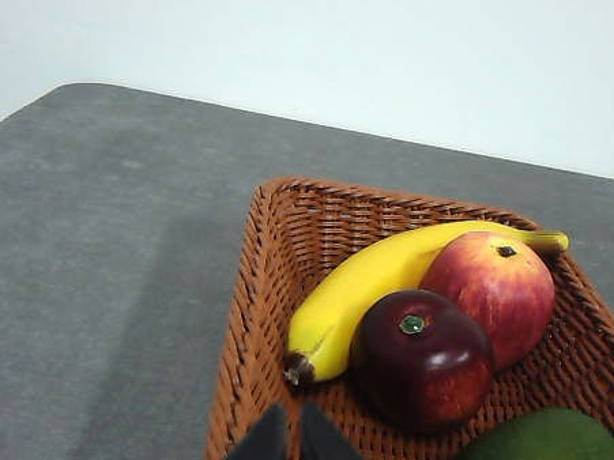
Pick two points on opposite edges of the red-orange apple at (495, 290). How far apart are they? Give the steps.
True size ≈ 6.8 cm
Opposite edges: (452, 242), (539, 338)
Size in the image = sqrt((539 - 452)^2 + (338 - 242)^2) = 130 px
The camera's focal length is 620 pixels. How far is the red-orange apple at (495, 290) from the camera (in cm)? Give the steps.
Distance from the camera = focal length * true size / size in the image = 620 * 6.8 / 130 = 32.4 cm
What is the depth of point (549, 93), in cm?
70.3
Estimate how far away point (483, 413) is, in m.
0.33
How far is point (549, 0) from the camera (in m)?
0.65
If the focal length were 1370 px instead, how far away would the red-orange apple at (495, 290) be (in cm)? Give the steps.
Distance from the camera = focal length * true size / size in the image = 1370 * 6.8 / 130 = 71.7 cm
